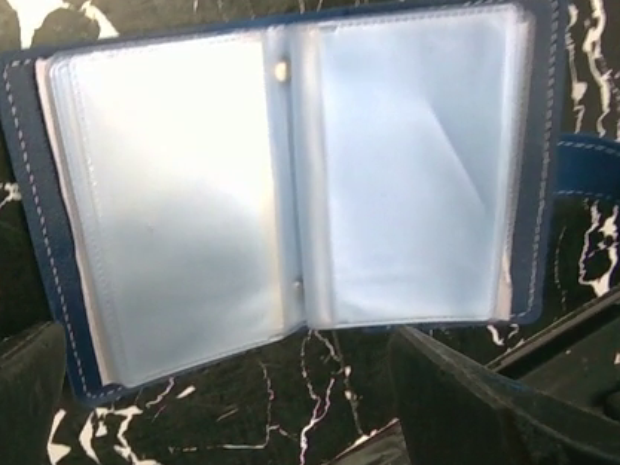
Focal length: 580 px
end effector to the card holder at pixel (259, 181) axial = 4.9 cm
L/R offset to the card holder at pixel (259, 181) = right by 1.0 cm
